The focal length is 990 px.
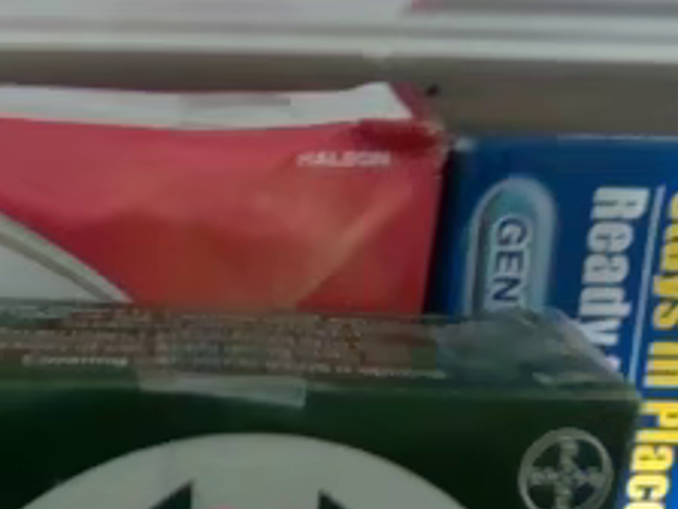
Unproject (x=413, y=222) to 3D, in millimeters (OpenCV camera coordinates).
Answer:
(7, -3, 104)

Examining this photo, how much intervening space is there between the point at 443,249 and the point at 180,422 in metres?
0.04

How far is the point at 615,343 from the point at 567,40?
47 mm

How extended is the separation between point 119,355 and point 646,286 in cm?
6.2

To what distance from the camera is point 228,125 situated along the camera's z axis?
0.10m

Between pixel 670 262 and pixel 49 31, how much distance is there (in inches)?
3.23

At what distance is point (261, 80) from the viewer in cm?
13.6

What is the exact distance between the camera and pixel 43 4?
12.9 centimetres

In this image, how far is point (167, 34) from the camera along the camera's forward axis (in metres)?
0.13

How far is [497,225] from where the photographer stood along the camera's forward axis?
0.364ft

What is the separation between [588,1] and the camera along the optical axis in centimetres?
14.2

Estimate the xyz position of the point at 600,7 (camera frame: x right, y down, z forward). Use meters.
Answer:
(0.034, -0.033, 0.143)

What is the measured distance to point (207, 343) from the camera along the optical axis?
0.278ft

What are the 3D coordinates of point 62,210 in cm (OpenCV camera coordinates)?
(-2.8, -0.4, 9.5)

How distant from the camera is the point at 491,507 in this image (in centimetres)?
8.1

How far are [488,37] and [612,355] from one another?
4.9cm

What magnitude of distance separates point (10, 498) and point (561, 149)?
0.07 meters

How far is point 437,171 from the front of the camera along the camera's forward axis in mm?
105
